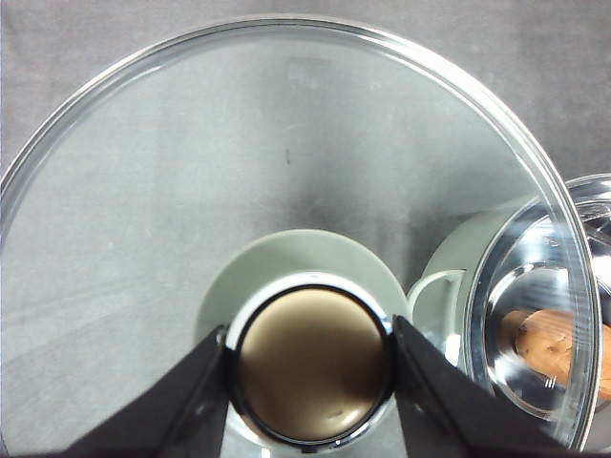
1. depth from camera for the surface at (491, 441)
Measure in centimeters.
6.1
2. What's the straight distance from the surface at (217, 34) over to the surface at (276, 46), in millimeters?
338
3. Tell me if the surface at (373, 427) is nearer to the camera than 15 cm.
Yes.
